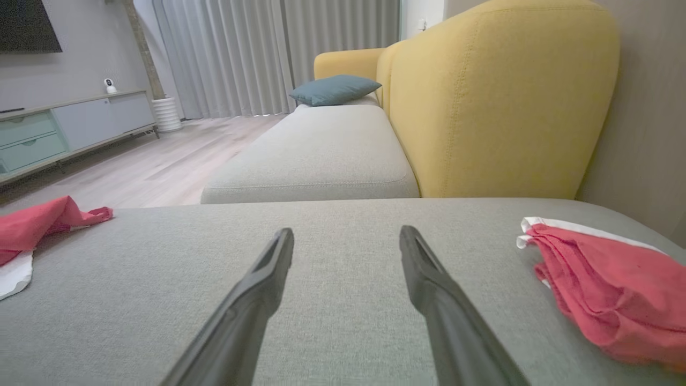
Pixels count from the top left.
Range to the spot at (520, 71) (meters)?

0.433

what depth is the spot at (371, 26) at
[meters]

3.086

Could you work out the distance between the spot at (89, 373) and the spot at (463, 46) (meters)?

0.652

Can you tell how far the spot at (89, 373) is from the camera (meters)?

0.209

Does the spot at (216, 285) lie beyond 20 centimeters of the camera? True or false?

true

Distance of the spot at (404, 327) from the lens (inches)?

8.9

